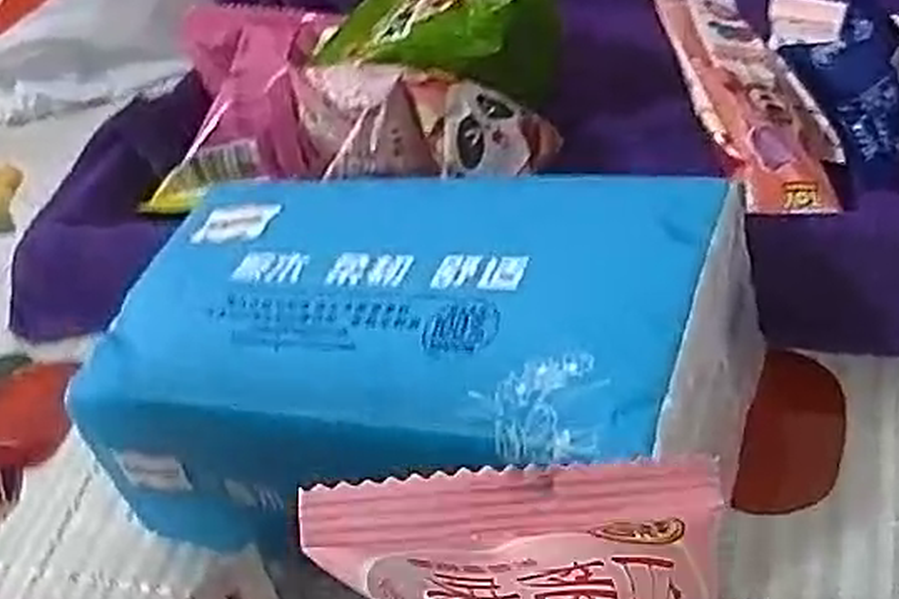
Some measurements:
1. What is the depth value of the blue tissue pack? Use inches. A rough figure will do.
9
